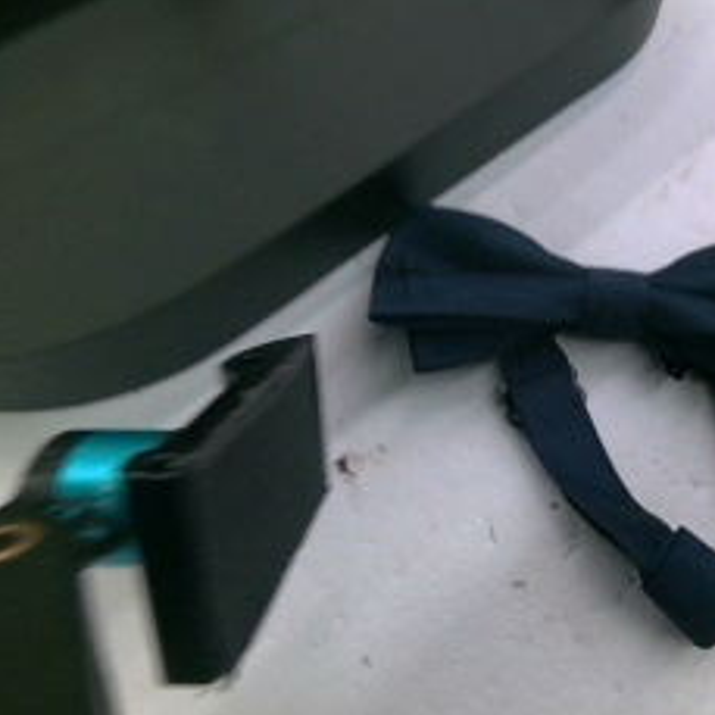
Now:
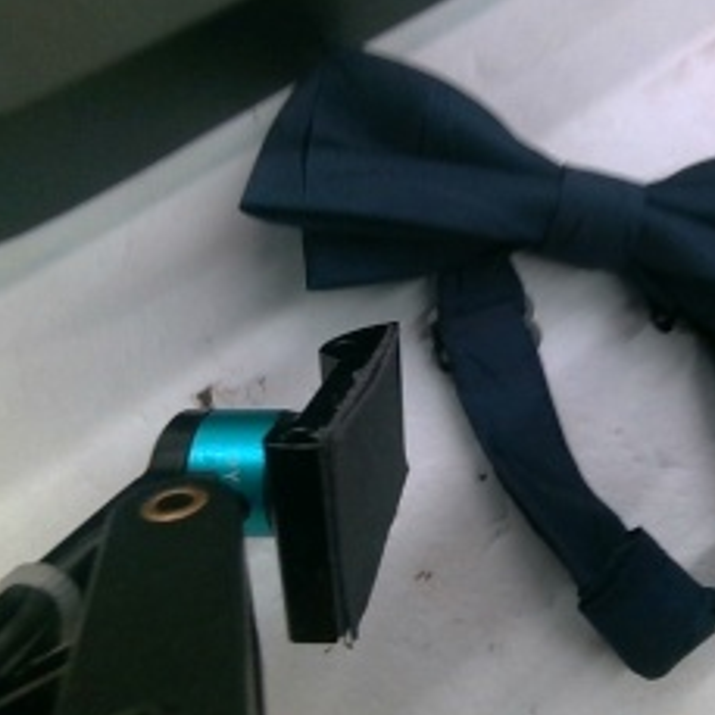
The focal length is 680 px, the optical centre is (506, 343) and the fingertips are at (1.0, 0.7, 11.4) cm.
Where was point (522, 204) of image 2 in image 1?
[560, 296]
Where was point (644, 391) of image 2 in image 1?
[672, 429]
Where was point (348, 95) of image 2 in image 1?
[426, 236]
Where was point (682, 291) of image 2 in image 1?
[687, 348]
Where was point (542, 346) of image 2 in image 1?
[588, 402]
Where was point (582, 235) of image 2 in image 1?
[606, 314]
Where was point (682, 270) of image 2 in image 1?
[685, 331]
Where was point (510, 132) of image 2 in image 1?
[544, 249]
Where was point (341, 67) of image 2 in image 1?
[419, 219]
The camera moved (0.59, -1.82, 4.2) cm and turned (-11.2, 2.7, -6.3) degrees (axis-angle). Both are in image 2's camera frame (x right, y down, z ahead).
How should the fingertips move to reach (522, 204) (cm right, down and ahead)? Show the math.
Same point in image 1: (560, 296)
Lens distortion: small
With the camera's turn undone = (560, 296) rotated by (11.2, -2.7, 6.3) degrees = (541, 164)
Disparity in y = 164 − 204 = -40 px
Pixels from centre = 164 − 343 = -179 px
Depth = (focal length × move down − pixels from centre × move ahead) ÷ disparity = (680 × (-1.82) − (-179) × 4.2) ÷ (-40) = (-1237.6 − (-751.8)) ÷ (-40) = -485.8 ÷ (-40) = 12.1 cm
Right of the camera = (x − centre x) × depth ÷ focal length = (522 − 506) × 12.1 ÷ 680 = 0.3 cm
Down from the camera = (y − centre y) × depth ÷ focal length = (204 − 343) × 12.1 ÷ 680 = -2.5 cm
From the fingertips = (right, down, depth) − fingertips = (0.3, -2.5, 12.1) − (1.0, 0.7, 11.4) = (-0.7, -3.2, 0.7) cm
Between the fingers? no
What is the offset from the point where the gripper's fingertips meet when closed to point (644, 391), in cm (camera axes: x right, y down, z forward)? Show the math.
Same point in image 1: (672, 429)
Lens distortion: small
With the camera's turn undone = (672, 429) rotated by (11.2, -2.7, 6.3) degrees = (634, 311)
Disparity in y = 311 − 391 = -80 px
Pixels from centre = 311 − 343 = -32 px
Depth = (focal length × move down − pixels from centre × move ahead) ÷ disparity = (680 × (-1.82) − (-32) × 4.2) ÷ (-80) = (-1237.6 − (-134.4)) ÷ (-80) = -1103.2 ÷ (-80) = 13.8 cm
Right of the camera = (x − centre x) × depth ÷ focal length = (644 − 506) × 13.8 ÷ 680 = 2.8 cm
Down from the camera = (y − centre y) × depth ÷ focal length = (391 − 343) × 13.8 ÷ 680 = 1.0 cm
From the fingertips = (right, down, depth) − fingertips = (2.8, 1.0, 13.8) − (1.0, 0.7, 11.4) = (1.8, 0.3, 2.4) cm
Between the fingers? no
